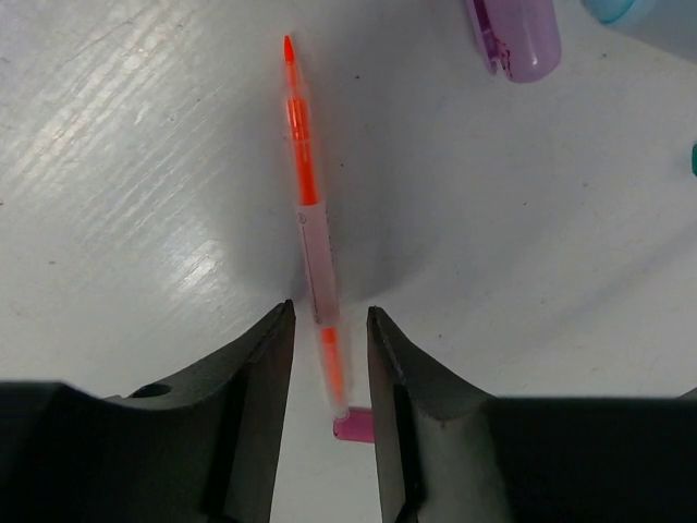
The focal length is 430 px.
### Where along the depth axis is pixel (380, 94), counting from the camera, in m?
0.124

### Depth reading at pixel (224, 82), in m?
0.116

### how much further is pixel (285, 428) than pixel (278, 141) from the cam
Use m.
0.066

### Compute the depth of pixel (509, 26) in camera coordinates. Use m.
0.105

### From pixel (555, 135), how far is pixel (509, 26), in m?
0.047

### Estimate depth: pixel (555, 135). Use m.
0.139

